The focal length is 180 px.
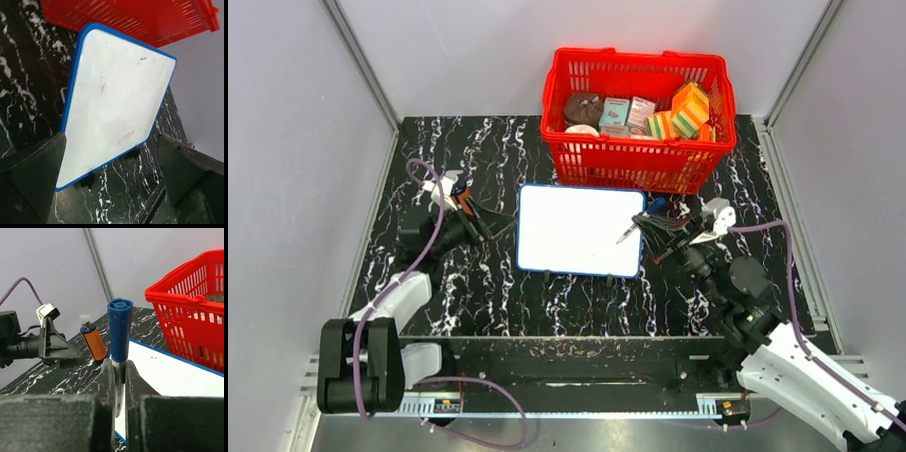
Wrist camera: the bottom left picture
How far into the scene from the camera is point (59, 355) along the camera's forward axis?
0.417 meters

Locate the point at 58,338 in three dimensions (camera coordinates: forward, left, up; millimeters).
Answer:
(431, 123, 3)

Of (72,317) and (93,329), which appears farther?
(72,317)

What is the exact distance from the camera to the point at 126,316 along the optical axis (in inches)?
3.44

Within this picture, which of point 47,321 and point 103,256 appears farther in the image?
point 103,256

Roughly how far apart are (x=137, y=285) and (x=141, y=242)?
194mm

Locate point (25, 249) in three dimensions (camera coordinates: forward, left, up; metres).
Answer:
(0.713, 0.328, 0.343)

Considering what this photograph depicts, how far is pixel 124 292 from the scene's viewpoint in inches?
37.14

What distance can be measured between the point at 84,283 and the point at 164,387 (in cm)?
70.9

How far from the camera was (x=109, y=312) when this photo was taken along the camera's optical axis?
8.9 centimetres

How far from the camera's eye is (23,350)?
0.455 m

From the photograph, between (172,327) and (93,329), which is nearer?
(172,327)

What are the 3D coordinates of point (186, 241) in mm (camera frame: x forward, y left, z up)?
(589, -246, 327)

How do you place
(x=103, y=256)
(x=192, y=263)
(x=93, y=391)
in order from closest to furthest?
(x=93, y=391)
(x=192, y=263)
(x=103, y=256)

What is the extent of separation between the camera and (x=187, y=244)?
592 millimetres

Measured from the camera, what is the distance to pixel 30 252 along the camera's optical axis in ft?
2.380

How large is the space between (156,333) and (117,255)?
0.406m

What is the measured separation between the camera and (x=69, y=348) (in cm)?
42.2

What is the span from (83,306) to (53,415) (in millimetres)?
921

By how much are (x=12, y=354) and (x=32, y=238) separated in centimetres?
50.4

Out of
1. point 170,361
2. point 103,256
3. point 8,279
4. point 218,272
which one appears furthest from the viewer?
point 103,256

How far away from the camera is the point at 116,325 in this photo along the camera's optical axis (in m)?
0.092

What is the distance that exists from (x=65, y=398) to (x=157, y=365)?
1.174 feet
